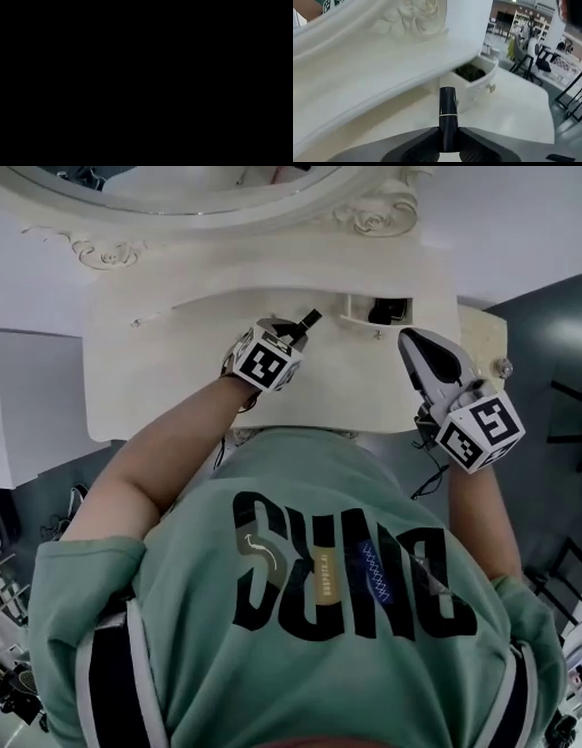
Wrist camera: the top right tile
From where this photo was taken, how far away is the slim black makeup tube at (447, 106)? Approx. 11.2 centimeters
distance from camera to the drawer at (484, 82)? Approx. 20.8 centimeters
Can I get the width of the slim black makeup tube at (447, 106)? Approx. 2.0 centimeters
